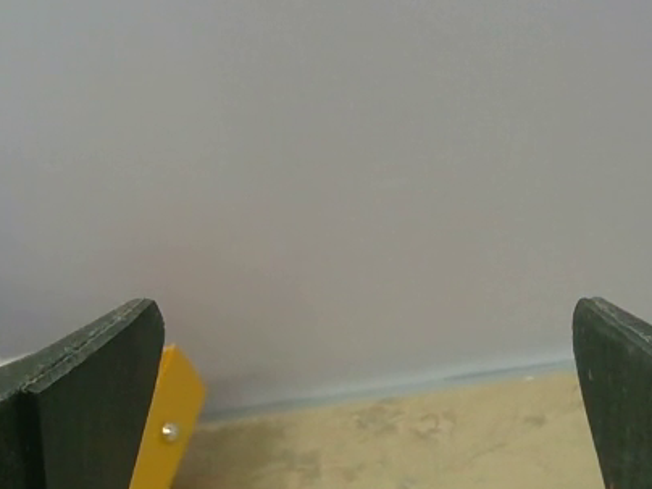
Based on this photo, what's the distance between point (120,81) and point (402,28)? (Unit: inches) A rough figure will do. That's roughly 12 in.
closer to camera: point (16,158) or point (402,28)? Pretty sure it's point (402,28).
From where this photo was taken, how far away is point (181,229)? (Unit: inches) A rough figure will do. 34 in or so.
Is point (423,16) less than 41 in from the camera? yep
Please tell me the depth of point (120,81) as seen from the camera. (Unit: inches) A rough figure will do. I'd say 30 in.
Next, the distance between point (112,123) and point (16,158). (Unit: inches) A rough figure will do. Just about 6 in.
